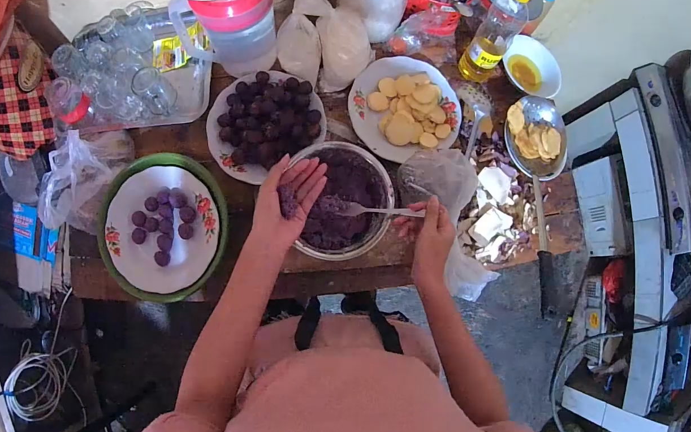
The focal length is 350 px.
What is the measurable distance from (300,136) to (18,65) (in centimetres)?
61.5

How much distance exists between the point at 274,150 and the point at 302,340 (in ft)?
1.01

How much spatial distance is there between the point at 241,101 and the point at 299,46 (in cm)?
14.4

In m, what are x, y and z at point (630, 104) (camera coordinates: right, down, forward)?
(1.121, -0.378, 0.957)

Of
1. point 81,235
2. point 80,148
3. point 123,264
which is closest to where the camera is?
point 80,148

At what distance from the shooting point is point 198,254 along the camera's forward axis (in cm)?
52.3

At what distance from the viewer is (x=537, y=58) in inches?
25.17

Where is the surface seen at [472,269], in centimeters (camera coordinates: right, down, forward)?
(21.6, 9.5, 56.3)

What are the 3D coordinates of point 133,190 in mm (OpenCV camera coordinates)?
(-368, -36, 527)

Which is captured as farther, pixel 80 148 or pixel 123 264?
pixel 123 264

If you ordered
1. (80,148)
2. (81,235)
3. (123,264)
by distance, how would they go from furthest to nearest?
(81,235) → (123,264) → (80,148)

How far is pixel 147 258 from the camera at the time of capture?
51.5 cm

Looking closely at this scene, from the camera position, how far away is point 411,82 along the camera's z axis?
593 mm

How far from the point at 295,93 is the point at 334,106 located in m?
0.09

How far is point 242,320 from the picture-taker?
1.264 ft

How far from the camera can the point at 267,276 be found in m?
0.41

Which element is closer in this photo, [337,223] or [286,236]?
[286,236]

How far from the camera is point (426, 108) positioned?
604 millimetres

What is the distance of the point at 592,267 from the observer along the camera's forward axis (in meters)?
1.48

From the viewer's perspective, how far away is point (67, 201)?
1.622 ft

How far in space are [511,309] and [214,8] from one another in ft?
5.16

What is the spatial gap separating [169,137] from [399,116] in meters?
0.44
